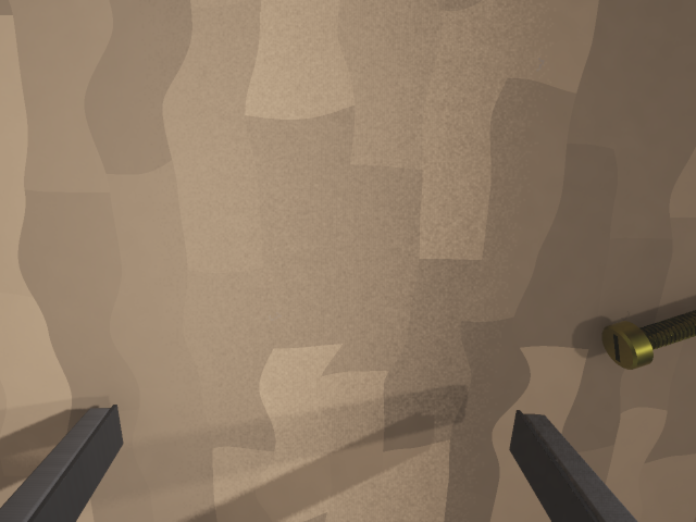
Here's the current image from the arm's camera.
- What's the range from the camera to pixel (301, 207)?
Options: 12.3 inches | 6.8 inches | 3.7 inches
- 3.7 inches
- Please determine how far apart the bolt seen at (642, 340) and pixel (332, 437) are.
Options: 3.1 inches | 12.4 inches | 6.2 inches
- 3.1 inches
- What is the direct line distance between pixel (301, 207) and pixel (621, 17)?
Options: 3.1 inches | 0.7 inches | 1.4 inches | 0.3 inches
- 3.1 inches
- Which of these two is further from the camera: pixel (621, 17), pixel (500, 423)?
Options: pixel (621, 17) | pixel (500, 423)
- pixel (500, 423)
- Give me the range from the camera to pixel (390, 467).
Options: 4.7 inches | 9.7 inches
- 4.7 inches
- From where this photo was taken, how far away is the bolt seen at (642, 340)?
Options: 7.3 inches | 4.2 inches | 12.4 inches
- 4.2 inches
